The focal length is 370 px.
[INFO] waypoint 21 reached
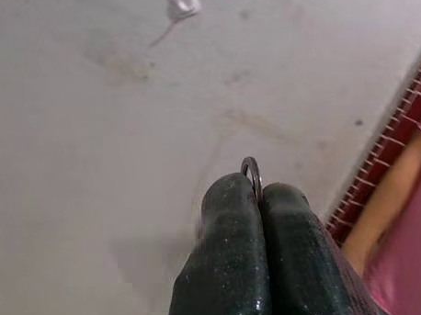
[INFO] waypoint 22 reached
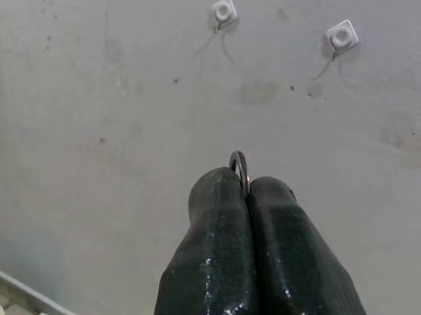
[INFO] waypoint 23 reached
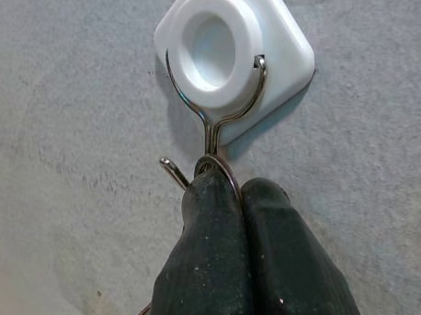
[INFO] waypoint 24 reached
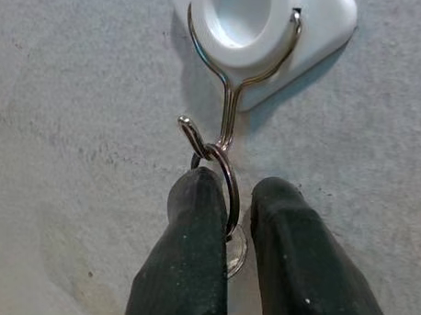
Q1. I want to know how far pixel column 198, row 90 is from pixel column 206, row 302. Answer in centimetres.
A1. 7.4

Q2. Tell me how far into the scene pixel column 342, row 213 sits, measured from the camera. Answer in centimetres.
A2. 9.4

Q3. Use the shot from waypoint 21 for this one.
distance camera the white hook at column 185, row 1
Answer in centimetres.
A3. 65.8

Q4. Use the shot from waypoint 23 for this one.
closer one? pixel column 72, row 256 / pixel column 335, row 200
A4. pixel column 335, row 200

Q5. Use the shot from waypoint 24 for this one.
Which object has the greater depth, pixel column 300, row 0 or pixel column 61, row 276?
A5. pixel column 61, row 276

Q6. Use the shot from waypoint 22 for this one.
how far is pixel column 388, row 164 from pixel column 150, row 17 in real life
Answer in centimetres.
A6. 53.6

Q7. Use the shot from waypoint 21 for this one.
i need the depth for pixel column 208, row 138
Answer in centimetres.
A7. 72.8

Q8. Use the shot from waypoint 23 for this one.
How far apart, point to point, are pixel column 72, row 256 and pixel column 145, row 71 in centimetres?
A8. 12.2

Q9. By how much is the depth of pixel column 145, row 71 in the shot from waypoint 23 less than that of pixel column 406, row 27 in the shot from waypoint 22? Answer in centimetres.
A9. 43.9

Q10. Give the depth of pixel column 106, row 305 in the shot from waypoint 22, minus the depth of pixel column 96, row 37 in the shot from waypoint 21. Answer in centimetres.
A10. 30.1

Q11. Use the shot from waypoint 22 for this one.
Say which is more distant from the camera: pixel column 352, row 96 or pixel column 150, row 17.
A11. pixel column 150, row 17

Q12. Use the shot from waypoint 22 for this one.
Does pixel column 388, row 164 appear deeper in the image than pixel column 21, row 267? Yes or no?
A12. No.

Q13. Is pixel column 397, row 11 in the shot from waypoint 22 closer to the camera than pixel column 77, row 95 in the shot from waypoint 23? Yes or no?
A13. No.

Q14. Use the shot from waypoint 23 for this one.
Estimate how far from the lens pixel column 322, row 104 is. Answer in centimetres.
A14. 9.0

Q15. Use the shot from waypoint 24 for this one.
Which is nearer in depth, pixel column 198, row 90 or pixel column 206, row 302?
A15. pixel column 206, row 302

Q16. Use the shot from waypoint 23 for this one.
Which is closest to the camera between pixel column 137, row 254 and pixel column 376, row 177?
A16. pixel column 376, row 177

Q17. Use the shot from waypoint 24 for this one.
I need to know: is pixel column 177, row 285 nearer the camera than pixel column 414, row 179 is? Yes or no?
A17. Yes.

